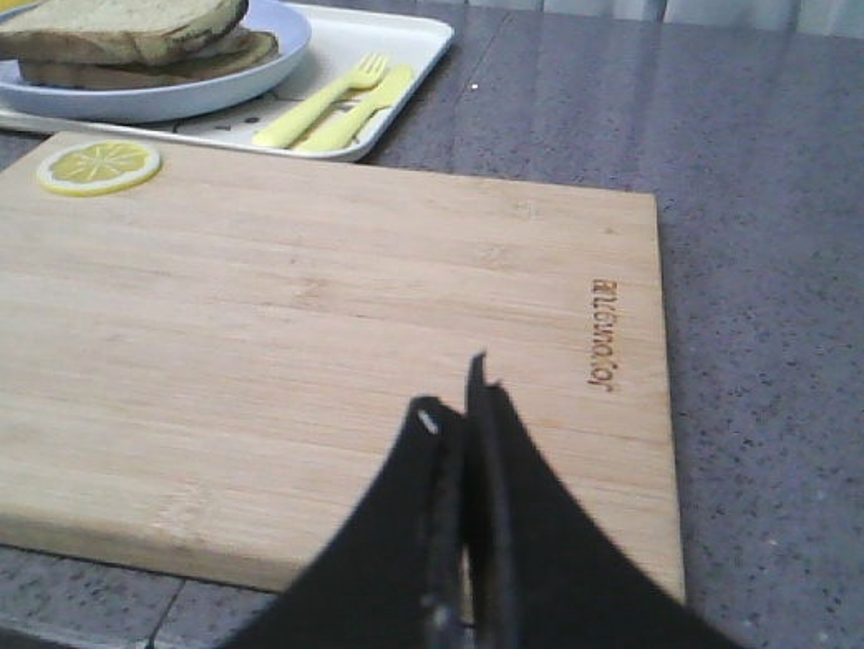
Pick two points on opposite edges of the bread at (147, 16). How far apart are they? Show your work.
Real size ≈ 15.2 cm
Endpoints: (6, 21), (244, 14)
Size in the image = √((244 - 6)² + (21 - 14)²) = 238 px
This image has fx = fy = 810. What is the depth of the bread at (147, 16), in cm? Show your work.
Distance from the camera = focal length × real size / size in the image = 810 × 15.2 / 238 = 51.7 cm
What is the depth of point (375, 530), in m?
0.079
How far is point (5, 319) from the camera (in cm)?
31.7
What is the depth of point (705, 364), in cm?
33.0
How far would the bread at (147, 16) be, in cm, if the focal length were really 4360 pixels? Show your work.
Distance from the camera = focal length × real size / size in the image = 4360 × 15.2 / 238 = 278.5 cm
